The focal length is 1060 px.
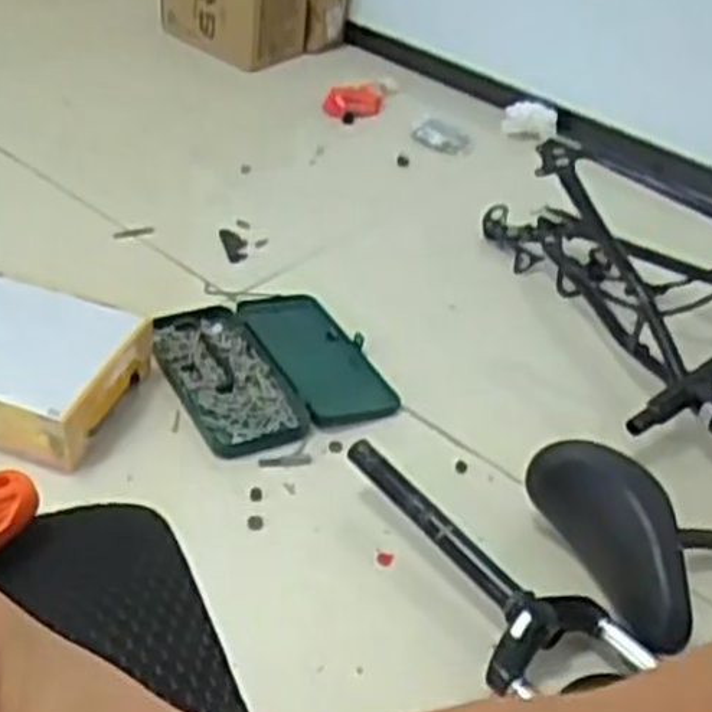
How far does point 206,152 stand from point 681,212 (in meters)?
0.756

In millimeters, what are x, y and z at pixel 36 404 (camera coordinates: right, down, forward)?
(-345, 52, 1126)

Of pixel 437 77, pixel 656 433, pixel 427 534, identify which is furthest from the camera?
pixel 437 77

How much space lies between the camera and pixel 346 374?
4.261ft

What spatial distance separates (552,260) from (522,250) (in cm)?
5.1

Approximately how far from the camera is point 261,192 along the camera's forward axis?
1610mm

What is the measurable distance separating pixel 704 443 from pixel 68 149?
1016mm

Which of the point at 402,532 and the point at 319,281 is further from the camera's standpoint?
the point at 319,281

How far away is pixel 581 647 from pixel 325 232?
2.465 ft

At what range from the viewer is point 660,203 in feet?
4.681

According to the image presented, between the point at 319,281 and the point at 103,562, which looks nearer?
the point at 103,562

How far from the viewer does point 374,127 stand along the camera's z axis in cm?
181.0

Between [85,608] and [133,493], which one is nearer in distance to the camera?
[85,608]

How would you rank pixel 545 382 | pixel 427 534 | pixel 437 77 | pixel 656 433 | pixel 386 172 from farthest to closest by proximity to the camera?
pixel 437 77
pixel 386 172
pixel 545 382
pixel 656 433
pixel 427 534

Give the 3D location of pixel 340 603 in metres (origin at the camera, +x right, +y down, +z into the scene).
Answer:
(-0.015, 0.243, 1.042)

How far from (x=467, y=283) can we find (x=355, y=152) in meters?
0.354

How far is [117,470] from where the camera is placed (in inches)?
43.81

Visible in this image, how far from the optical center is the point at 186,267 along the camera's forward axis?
4.923 feet

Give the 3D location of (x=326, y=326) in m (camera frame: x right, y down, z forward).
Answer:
(-0.039, -0.038, 1.382)

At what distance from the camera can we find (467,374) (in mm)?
1452

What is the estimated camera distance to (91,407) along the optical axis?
3.639ft

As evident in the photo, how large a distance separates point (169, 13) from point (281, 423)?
1.070 meters

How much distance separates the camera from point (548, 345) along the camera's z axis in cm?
148.5
